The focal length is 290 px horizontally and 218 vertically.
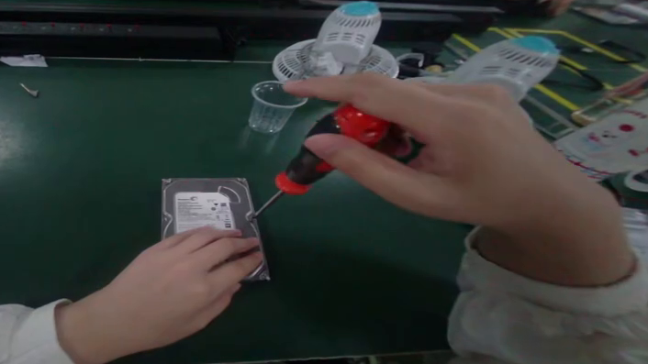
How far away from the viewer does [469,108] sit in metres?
0.14

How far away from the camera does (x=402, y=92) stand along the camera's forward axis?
0.464ft

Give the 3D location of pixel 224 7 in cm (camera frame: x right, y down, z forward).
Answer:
(-19.5, -50.9, 57.4)

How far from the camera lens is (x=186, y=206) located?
28.7cm

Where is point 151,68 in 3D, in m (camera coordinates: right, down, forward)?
(-0.305, -0.289, 0.460)

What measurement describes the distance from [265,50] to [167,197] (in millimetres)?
488

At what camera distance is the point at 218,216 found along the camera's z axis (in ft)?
0.97

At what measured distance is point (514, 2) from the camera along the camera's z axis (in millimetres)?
1143

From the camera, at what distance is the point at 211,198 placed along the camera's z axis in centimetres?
30.6

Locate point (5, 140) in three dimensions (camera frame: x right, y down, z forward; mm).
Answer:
(-508, -88, 319)

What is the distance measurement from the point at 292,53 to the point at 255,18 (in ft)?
0.46

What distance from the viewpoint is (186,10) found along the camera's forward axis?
0.51 m

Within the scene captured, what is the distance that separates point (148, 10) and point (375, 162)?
2.156ft

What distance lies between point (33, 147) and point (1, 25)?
1.002 feet

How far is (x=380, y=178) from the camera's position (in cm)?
15.8

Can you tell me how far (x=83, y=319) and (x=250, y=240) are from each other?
0.507 feet

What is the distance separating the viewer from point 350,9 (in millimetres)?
465
